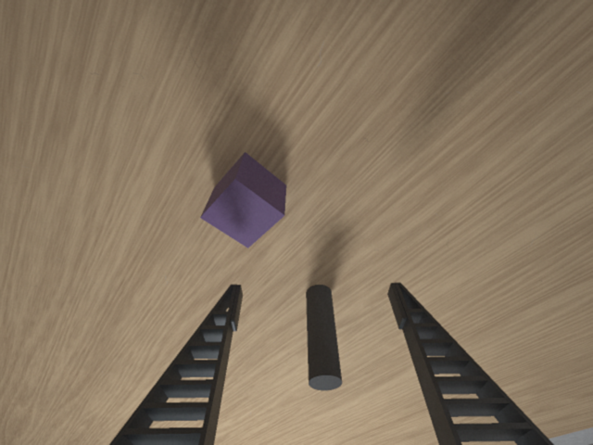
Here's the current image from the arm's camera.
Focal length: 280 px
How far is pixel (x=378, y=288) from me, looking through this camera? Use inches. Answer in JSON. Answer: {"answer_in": 8.5}
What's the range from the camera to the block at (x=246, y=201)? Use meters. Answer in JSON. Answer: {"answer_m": 0.133}
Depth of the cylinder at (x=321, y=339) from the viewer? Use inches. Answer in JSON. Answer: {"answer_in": 7.0}
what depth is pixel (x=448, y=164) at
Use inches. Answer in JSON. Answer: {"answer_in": 6.0}
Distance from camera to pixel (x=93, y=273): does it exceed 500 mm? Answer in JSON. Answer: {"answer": false}
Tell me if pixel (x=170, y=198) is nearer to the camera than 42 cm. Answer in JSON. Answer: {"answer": true}
